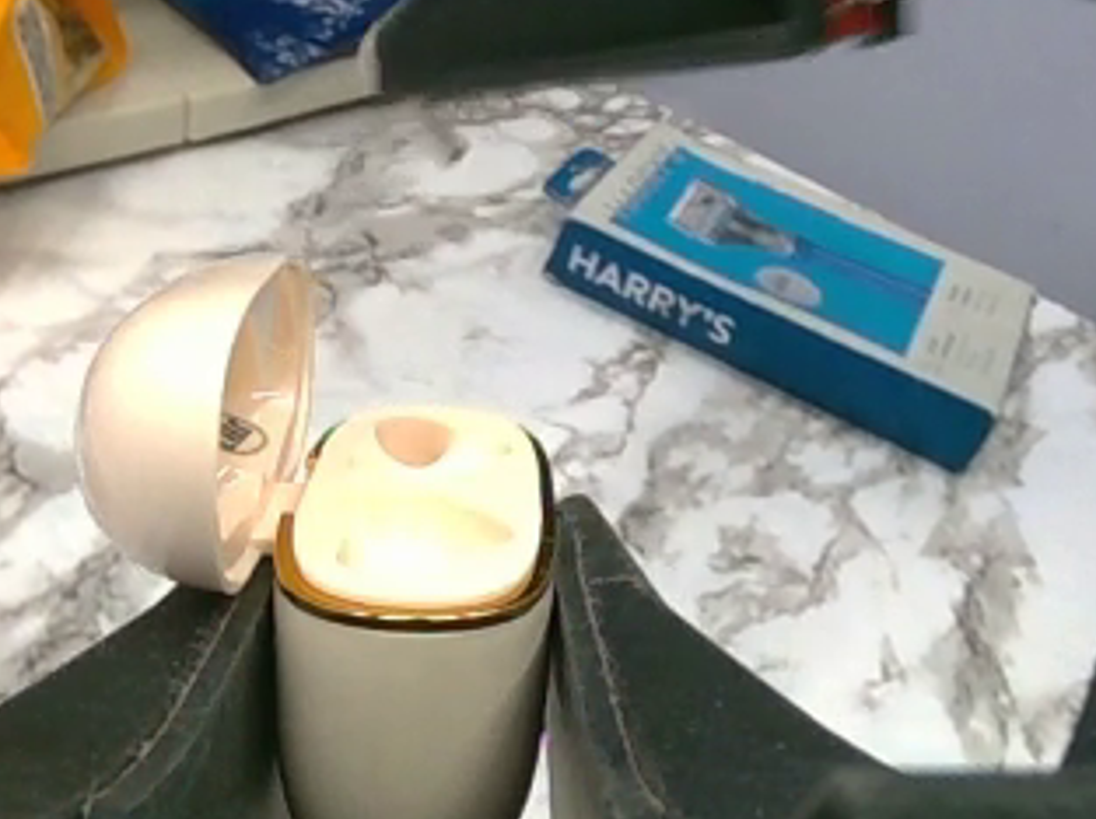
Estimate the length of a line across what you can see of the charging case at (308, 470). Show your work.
Actual size ≈ 5.0 cm
Opposite edges: (185, 280), (523, 799)
Size in pixels = √((523 - 185)² + (799 - 280)²) = 619 px
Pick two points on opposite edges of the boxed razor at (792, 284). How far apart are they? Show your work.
Actual size ≈ 21.1 cm
Opposite edges: (559, 174), (1008, 387)
Size in pixels = √((1008 - 559)² + (387 - 174)²) = 497 px
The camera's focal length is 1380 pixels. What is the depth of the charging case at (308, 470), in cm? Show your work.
Depth = focal length × actual size / size in pixels = 1380 × 5.0 / 619 = 11.1 cm
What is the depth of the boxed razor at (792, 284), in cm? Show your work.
Depth = focal length × actual size / size in pixels = 1380 × 21.1 / 497 = 58.6 cm
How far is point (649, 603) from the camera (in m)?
0.111
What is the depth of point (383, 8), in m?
0.633
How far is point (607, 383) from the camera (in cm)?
54.3
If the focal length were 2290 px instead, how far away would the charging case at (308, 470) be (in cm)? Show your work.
Depth = focal length × actual size / size in pixels = 2290 × 5.0 / 619 = 18.5 cm
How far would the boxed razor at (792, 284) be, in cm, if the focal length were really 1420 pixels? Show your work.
Depth = focal length × actual size / size in pixels = 1420 × 21.1 / 497 = 60.3 cm
